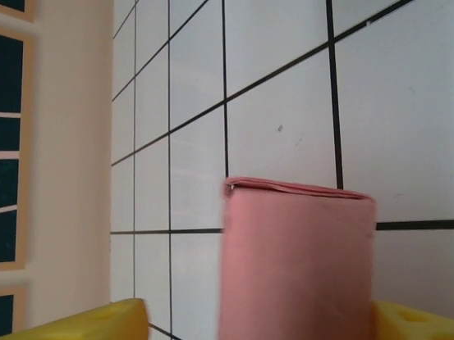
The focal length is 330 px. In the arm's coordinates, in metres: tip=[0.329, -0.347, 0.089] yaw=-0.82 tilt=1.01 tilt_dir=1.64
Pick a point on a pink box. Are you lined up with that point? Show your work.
Pink box: pixel (297, 279)
Going straight down, the gripper lands at: (256, 316)
Offset right in the picture ≈ 0.014 m
Offset up in the picture ≈ 0.013 m
Picture right, in the arm's axes = (cos(yaw), sin(yaw)) = (cos(-0.82), sin(-0.82)) = (0.682, -0.731)
Picture up, in the arm's axes = (-sin(yaw), cos(yaw)) = (0.731, 0.682)
Move = offset right × picture right + offset up × picture up = 0.014 × (0.682, -0.731) + 0.013 × (0.731, 0.682) = (0.019, -0.001) m
Target = tip + move = (0.329, -0.347) + (0.019, -0.001) = (0.348, -0.348) m
Distance to move = √(0.019² + (-0.001)²) = 0.019 m
Lined up (within 0.02 m)? 0.019 < 0.02, so yes
